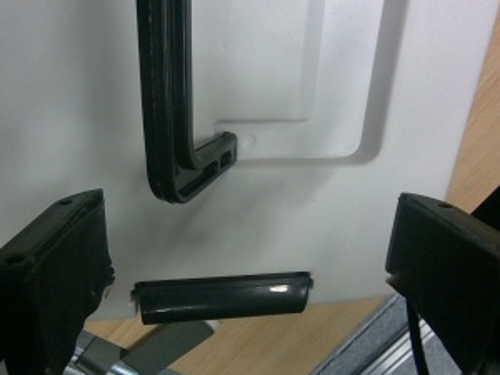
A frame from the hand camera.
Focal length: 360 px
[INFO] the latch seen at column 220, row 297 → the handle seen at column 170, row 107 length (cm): 8.6
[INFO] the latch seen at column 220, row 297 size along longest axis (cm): 6.6
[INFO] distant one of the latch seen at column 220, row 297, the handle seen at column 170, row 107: latch
